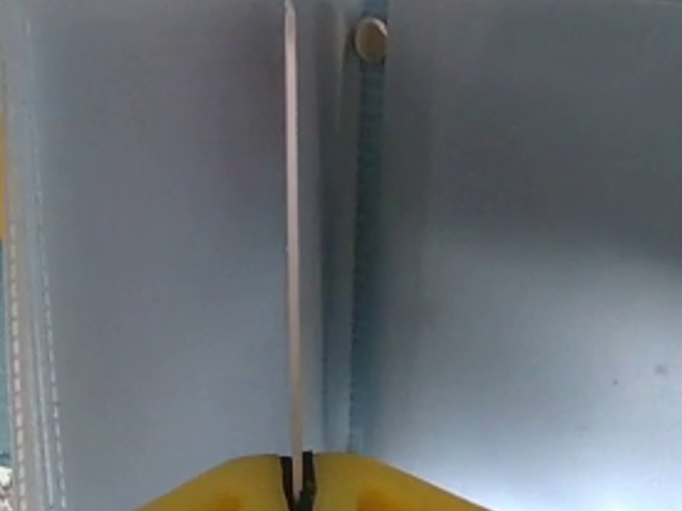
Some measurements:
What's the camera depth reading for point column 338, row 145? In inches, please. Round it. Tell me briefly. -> The camera is 6 inches from point column 338, row 145.
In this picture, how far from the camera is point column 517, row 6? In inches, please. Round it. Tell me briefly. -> 5 inches from the camera.
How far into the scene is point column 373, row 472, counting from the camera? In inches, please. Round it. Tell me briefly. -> It's roughly 4 inches from the lens.
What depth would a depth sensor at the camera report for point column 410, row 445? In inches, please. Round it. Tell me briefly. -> Depth: 6 inches.
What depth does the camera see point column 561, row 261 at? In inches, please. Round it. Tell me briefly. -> About 5 inches.
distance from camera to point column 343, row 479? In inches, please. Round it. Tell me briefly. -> Its depth is about 3 inches.
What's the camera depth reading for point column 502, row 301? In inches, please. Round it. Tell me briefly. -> 5 inches from the camera.
